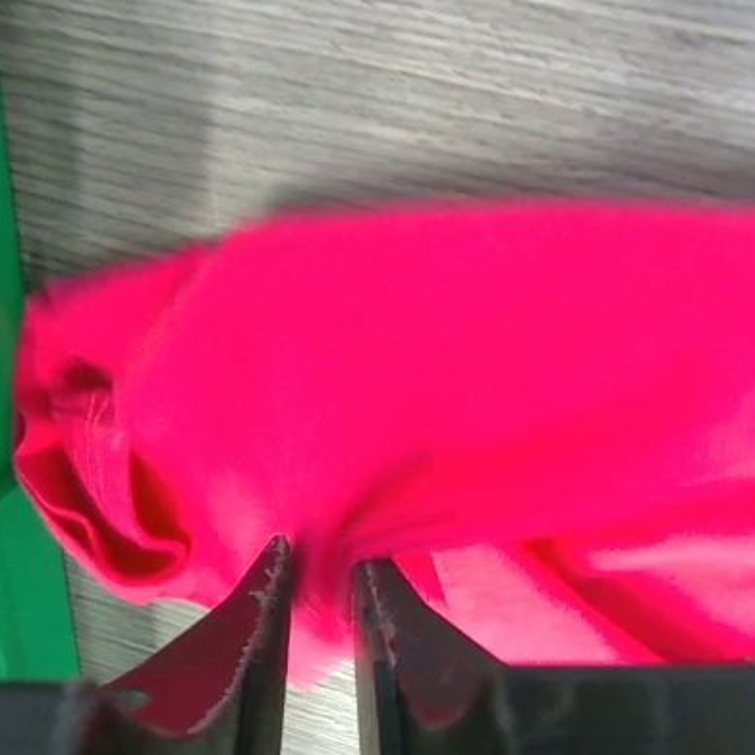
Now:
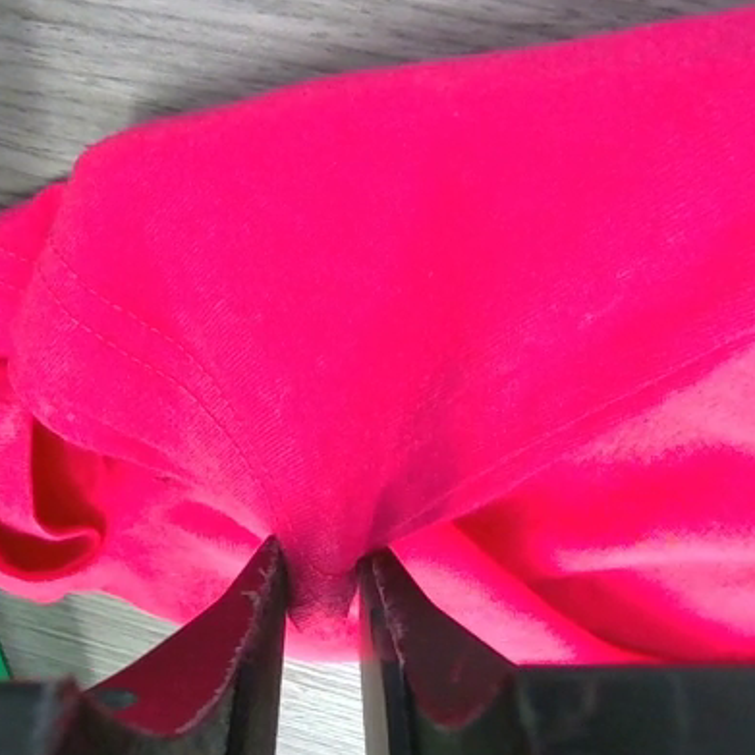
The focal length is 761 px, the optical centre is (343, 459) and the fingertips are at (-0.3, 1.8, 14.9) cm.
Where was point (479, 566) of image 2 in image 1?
[529, 564]
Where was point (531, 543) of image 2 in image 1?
[569, 543]
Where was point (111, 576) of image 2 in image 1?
[194, 586]
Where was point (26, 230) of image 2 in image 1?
[166, 285]
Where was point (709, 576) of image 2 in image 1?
[717, 580]
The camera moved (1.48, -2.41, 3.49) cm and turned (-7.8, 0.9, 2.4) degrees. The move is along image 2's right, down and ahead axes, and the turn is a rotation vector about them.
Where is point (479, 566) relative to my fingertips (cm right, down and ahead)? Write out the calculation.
In image 1: (529, 564)
Lens distortion: small
With the camera's turn undone = (529, 564) rotated by (7.8, -0.9, -2.4) degrees = (517, 452)
Disparity in y = 452 - 566 = -114 px
Pixels from centre = 452 - 459 = -7 px
Depth = (focal length * move down - pixels from centre * move ahead) / disparity = (761 * (-2.41) - (-7) * 3.49) / (-114) = (-1834.01 - (-24.43)) / (-114) = -1809.58 / (-114) = 15.9 cm
Right of the camera = (x - centre x) * depth / focal length = (479 - 343) * 15.9 / 761 = 2.8 cm
Down from the camera = (y - centre y) * depth / focal length = (566 - 459) * 15.9 / 761 = 2.2 cm
From the fingertips = (right, down, depth) - fingertips = (2.8, 2.2, 15.9) - (-0.3, 1.8, 14.9) = (3.1, 0.4, 1.0) cm
Would the fingertips close on that exact spot? maybe
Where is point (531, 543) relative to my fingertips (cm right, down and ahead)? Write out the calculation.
In image 1: (569, 543)
Lens distortion: small
With the camera's turn undone = (569, 543) rotated by (7.8, -0.9, -2.4) degrees = (556, 430)
Disparity in y = 430 - 543 = -113 px
Pixels from centre = 430 - 459 = -29 px
Depth = (focal length * move down - pixels from centre * move ahead) / disparity = (761 * (-2.41) - (-29) * 3.49) / (-113) = (-1834.01 - (-101.21)) / (-113) = -1732.8 / (-113) = 15.3 cm
Right of the camera = (x - centre x) * depth / focal length = (531 - 343) * 15.3 / 761 = 3.8 cm
Down from the camera = (y - centre y) * depth / focal length = (543 - 459) * 15.3 / 761 = 1.7 cm
From the fingertips = (right, down, depth) - fingertips = (3.8, 1.7, 15.3) - (-0.3, 1.8, 14.9) = (4.1, -0.1, 0.4) cm
Would the fingertips close on that exact spot? maybe
